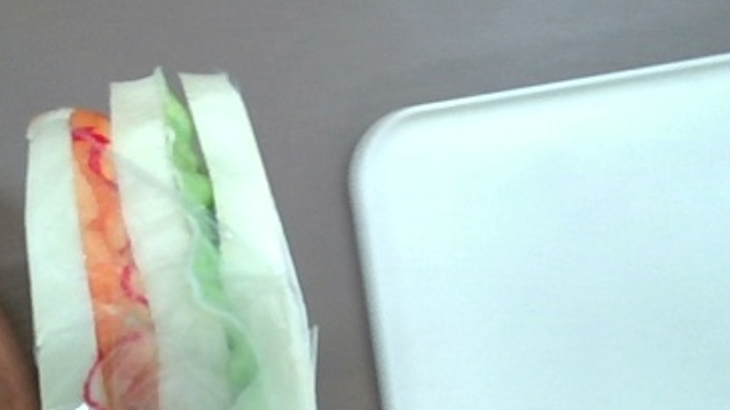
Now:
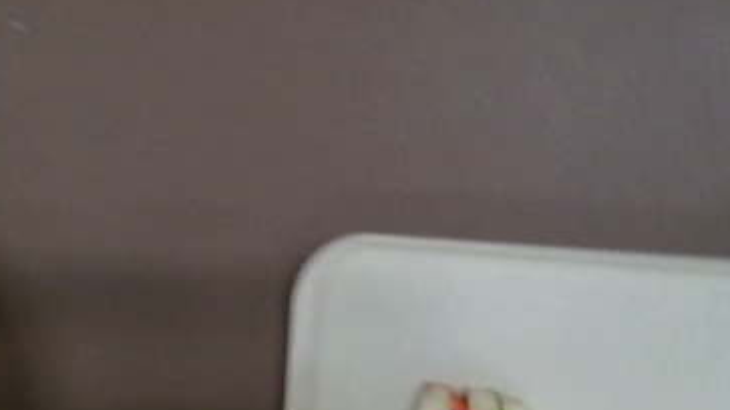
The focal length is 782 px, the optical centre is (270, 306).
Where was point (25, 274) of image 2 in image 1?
hidden
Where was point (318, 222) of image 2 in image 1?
[360, 109]
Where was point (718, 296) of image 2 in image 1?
out of view
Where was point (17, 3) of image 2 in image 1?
out of view
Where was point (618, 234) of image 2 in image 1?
[632, 53]
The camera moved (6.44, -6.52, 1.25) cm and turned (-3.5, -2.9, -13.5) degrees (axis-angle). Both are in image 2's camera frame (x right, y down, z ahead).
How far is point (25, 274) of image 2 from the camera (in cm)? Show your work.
Match in image 1: hidden, so can't triangulate
Depth by eye ≈ 38.1 cm
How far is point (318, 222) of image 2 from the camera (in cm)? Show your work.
Match in image 1: (360, 109)
Lens distortion: small
Corrected for the turn = (360, 109) rotated by (3.5, 2.9, 13.5) degrees = (452, 88)
Shift in x = 452 - 318 = 134 px
Pixels from centre = 452 - 270 = 182 px
Depth = (focal length × move right - pixels from centre × move ahead) / shift = (782 × 6.44 - 182 × 1.25) / 134 = (5036.08 - 227.5) / 134 = 4808.58 / 134 = 35.9 cm
